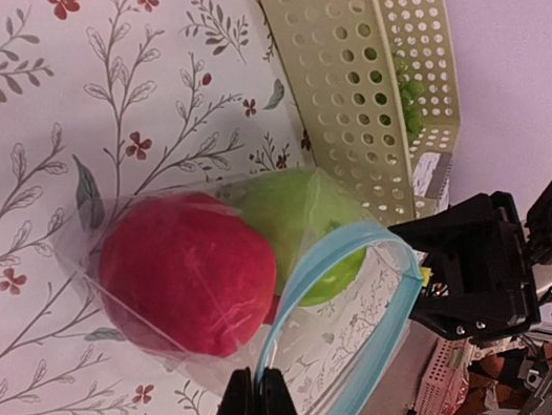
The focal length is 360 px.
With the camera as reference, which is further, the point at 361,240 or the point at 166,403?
the point at 166,403

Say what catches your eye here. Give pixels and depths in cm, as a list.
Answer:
- zipper [363, 230]: 12.2 cm

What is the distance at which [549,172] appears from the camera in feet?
2.052

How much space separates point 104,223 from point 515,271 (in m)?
0.241

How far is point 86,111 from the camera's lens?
14.0cm

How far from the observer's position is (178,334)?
11.8cm

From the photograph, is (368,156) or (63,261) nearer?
(63,261)

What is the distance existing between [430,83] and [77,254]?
38.5 centimetres

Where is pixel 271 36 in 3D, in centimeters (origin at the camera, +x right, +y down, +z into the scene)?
(-0.2, -11.7, 22.7)

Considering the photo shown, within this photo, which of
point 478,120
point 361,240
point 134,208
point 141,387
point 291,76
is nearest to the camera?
point 361,240

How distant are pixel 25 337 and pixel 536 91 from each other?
2.804 feet

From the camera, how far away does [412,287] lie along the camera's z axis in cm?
17.5

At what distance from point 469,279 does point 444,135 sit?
20.0 centimetres

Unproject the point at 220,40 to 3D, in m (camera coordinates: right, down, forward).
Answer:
(-0.032, -0.099, 0.194)

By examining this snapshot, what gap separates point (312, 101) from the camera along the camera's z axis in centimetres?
24.3

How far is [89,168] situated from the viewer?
145 mm

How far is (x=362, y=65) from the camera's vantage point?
199 millimetres

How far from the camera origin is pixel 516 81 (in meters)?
0.605
